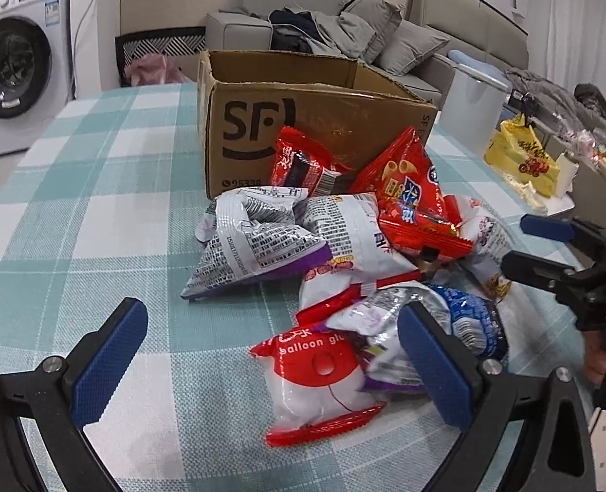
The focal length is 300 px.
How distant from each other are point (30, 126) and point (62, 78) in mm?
306

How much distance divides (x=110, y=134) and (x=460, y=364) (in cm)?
42.4

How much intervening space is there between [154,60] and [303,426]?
1.85 m

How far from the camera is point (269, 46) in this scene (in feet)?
3.16

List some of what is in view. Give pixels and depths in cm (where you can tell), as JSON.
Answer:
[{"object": "open cardboard box", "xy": [304, 123], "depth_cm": 22.3}, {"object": "washing machine", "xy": [17, 60]}, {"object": "table", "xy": [85, 182], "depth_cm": 24.3}, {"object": "grey sofa", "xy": [238, 33], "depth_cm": 87.2}]

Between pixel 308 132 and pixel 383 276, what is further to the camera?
pixel 308 132

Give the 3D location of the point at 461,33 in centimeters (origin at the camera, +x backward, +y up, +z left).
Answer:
(-178.3, 170.4, -139.5)

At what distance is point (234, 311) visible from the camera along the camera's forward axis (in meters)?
0.19

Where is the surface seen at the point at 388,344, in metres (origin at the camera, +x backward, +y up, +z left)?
(-0.134, -0.047, -0.041)

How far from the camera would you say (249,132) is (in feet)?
0.71

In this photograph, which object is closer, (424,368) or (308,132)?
(424,368)

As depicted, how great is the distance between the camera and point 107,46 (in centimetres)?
99.3

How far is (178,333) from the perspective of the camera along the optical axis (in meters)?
0.17

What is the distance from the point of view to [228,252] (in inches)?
6.36

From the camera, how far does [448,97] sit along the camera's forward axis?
59.5 centimetres

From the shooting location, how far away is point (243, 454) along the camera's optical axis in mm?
125

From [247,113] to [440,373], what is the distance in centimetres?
20.5

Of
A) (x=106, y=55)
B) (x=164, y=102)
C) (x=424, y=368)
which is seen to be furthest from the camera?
(x=106, y=55)
